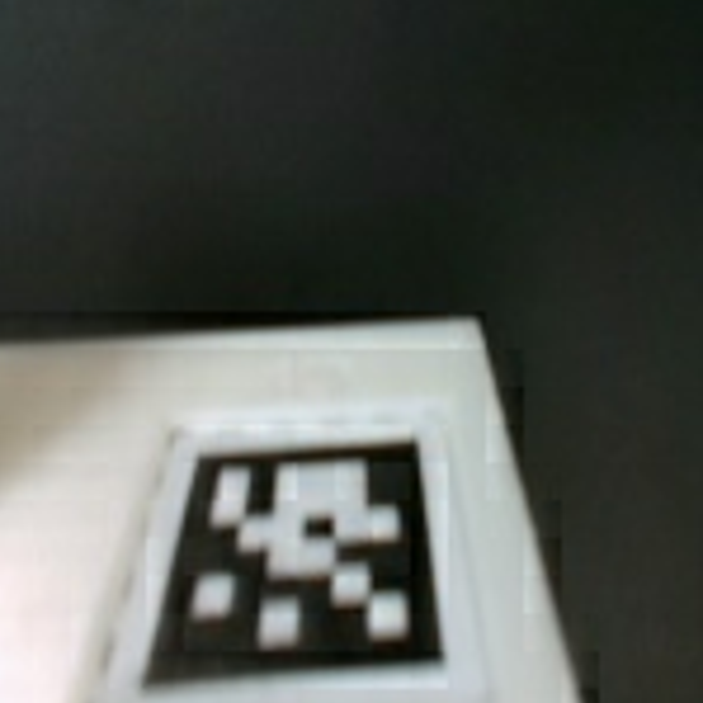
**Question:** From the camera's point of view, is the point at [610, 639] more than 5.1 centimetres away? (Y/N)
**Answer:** Y

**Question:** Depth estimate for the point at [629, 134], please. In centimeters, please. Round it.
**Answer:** ~10 centimetres

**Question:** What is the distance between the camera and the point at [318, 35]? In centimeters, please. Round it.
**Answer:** ~9 centimetres

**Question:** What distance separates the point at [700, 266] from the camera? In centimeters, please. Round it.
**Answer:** ~10 centimetres

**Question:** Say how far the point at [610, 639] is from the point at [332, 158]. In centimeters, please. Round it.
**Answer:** ~6 centimetres

